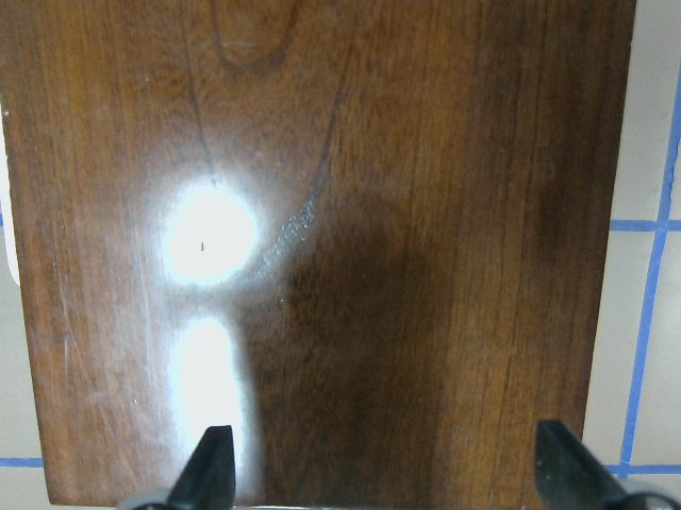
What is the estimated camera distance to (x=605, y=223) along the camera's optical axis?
0.698 feet

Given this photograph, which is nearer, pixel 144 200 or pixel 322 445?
pixel 144 200

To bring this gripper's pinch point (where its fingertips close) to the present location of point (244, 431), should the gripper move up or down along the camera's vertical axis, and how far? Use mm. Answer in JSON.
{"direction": "down", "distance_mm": 26}

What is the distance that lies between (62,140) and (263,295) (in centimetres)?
10.6

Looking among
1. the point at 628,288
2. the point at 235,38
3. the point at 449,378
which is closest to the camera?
the point at 235,38

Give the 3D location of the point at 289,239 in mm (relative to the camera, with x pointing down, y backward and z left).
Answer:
(-8, -215, 23)

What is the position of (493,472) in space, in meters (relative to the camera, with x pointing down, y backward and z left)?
(0.104, -0.239, -0.073)

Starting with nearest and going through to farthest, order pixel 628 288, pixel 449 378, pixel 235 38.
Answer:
pixel 235 38
pixel 449 378
pixel 628 288

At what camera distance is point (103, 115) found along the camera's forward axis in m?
0.20

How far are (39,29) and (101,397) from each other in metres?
0.16

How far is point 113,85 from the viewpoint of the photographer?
0.659 ft

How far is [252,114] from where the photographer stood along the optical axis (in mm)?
204

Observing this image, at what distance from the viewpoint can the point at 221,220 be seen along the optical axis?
8.37 inches

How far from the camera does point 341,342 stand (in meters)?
0.23

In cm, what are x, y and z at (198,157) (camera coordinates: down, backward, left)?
(-4.2, -20.7, 6.1)

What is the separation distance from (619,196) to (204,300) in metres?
0.37

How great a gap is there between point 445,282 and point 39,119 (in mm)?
184

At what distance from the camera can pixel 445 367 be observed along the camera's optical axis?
0.23 metres

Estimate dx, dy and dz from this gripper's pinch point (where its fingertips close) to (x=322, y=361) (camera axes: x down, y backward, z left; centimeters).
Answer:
(-0.9, -6.6, 2.2)

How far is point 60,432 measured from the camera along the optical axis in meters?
0.23

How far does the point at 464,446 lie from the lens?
0.24 meters

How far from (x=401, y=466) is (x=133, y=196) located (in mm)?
176

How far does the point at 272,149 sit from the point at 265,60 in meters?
0.04

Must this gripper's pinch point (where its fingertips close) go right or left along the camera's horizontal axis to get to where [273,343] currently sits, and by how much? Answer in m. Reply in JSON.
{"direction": "left", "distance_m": 0.044}

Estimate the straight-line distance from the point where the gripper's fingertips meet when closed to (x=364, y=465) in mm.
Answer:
89

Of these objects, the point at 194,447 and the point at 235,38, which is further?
the point at 194,447

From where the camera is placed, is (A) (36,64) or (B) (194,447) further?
(B) (194,447)
